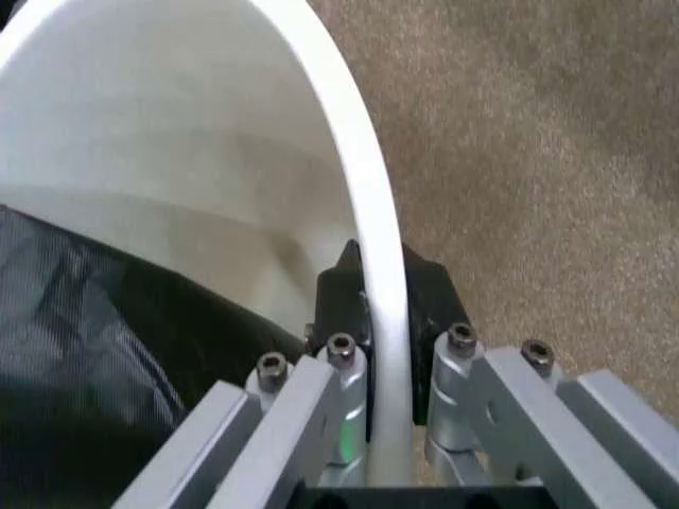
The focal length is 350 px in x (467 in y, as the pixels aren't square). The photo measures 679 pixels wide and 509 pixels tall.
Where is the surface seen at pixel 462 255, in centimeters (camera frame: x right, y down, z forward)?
(12.1, -0.2, 32.9)

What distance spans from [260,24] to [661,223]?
325mm

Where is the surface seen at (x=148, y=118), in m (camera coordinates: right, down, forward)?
(-0.102, -0.057, 0.188)

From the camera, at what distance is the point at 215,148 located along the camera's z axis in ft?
0.645

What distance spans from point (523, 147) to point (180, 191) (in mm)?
296

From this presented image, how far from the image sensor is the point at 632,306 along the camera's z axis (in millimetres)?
273

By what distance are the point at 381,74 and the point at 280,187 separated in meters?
0.238

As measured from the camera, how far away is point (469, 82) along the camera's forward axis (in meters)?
0.349

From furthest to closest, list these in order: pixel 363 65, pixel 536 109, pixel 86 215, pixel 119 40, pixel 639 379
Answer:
pixel 363 65 → pixel 536 109 → pixel 639 379 → pixel 86 215 → pixel 119 40

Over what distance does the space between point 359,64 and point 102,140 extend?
11.36 inches

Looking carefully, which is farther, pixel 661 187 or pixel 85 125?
pixel 661 187

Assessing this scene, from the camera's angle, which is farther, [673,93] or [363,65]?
[363,65]

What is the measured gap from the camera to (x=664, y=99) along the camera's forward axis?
283 millimetres

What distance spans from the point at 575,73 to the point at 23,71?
0.400m

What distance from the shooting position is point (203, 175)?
20.8cm

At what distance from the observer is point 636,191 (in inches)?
11.09

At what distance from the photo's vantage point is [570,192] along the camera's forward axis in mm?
301

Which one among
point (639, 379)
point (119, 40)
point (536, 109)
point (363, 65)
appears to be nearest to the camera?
point (119, 40)

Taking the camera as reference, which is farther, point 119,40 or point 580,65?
point 580,65

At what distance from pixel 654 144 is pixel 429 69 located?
7.90 inches

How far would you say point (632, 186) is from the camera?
0.283 metres

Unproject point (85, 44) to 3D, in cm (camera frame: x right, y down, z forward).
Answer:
(-11.7, -7.5, 16.1)

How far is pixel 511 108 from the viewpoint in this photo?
330mm
